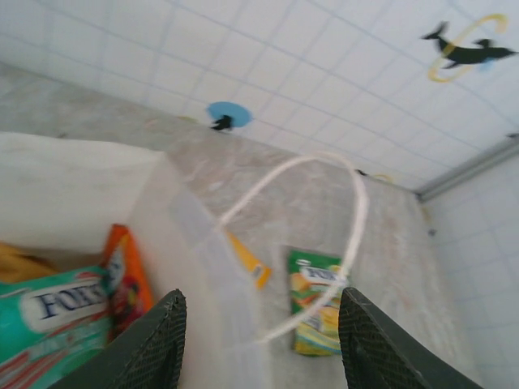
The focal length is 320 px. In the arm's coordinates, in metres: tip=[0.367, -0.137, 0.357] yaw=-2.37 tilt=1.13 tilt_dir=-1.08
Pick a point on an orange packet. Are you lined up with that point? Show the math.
Orange packet: pixel (126, 279)
Spot straight below the gripper: (103, 372)
Error right in the image: about -0.013 m (as if seen from straight overhead; perspective puts the point's pixel right of the landing spot)
Error up in the image: about 0.068 m
Image right, in the arm's axes = (cos(yaw), sin(yaw)) = (cos(-2.37), sin(-2.37)) = (-0.717, -0.697)
Image up, in the arm's axes = (-sin(yaw), cos(yaw)) = (0.697, -0.717)
Move = error right * image right + error up * image up = -0.013 * (-0.717, -0.697) + 0.068 * (0.697, -0.717) = (0.057, -0.040) m
New position = tip + move = (0.367, -0.137) + (0.057, -0.040) = (0.424, -0.177) m
Distance to move = sqrt(0.057^2 + (-0.040)^2) = 0.070 m
Lined up (within 0.02 m)? 0.070 >= 0.02, so no
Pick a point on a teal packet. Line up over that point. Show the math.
Teal packet: pixel (49, 324)
Spot straight below the gripper: (103, 372)
Error right in the image: about -0.062 m
Error up in the image: about 0.022 m
Image right, in the arm's axes = (cos(yaw), sin(yaw)) = (cos(-2.37), sin(-2.37)) = (-0.717, -0.697)
Image up, in the arm's axes = (-sin(yaw), cos(yaw)) = (0.697, -0.717)
Move = error right * image right + error up * image up = -0.062 * (-0.717, -0.697) + 0.022 * (0.697, -0.717) = (0.060, 0.027) m
New position = tip + move = (0.367, -0.137) + (0.060, 0.027) = (0.427, -0.110) m
Distance to move = sqrt(0.060^2 + 0.027^2) = 0.066 m
Lined up before the move (within 0.02 m)? 0.066 >= 0.02, so no
